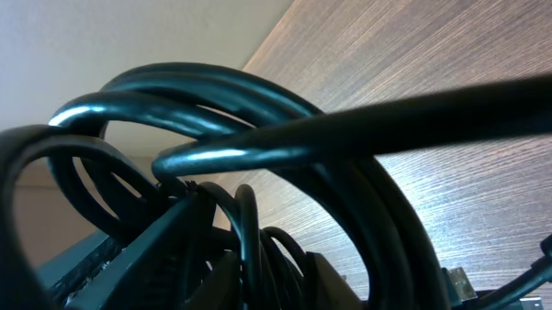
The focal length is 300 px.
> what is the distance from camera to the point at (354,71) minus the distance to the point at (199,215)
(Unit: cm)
28.1 centimeters
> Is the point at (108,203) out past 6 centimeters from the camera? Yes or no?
Yes
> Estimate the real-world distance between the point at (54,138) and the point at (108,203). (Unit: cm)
3.5 centimeters
